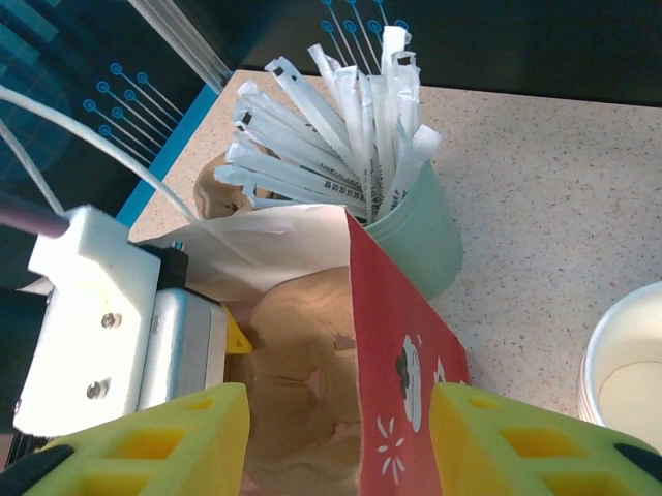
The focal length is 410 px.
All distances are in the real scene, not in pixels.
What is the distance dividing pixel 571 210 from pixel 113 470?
411 mm

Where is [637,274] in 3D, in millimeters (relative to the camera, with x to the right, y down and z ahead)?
(251, 18, 329)

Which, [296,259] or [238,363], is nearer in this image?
[296,259]

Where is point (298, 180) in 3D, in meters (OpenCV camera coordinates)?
(-0.026, -0.055, 0.311)

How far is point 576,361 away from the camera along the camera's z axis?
12.73 inches

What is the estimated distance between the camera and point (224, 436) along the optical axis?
76 millimetres

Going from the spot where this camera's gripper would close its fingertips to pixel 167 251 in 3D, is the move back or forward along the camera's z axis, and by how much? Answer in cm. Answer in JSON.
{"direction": "forward", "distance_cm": 3.5}

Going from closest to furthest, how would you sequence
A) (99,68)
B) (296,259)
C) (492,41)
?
(296,259) → (492,41) → (99,68)

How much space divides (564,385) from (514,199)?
0.179 meters

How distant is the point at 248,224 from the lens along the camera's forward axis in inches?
7.20

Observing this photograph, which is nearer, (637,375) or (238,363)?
(238,363)

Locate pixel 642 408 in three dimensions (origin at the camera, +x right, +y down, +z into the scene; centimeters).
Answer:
(20.1, 10.1, 25.9)

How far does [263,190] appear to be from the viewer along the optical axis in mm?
293

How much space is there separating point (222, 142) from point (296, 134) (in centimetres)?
38.8

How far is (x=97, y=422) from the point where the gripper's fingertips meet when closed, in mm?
68

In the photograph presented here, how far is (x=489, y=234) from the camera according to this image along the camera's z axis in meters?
0.399

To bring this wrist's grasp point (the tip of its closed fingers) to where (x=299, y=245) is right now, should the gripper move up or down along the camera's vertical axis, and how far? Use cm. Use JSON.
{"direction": "up", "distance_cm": 3.8}

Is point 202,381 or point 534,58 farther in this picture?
point 534,58

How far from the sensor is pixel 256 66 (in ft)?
2.300

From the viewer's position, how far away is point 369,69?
0.549 meters

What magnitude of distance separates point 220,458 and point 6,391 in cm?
12.0

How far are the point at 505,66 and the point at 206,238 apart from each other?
1.277ft

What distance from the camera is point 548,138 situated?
1.353ft

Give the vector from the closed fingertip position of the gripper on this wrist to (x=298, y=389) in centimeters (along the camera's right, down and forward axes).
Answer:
(-2.1, 4.3, 13.7)

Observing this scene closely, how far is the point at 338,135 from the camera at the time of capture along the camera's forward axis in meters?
0.311

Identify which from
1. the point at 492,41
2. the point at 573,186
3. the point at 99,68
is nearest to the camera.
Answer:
the point at 573,186

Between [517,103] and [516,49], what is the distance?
62 mm
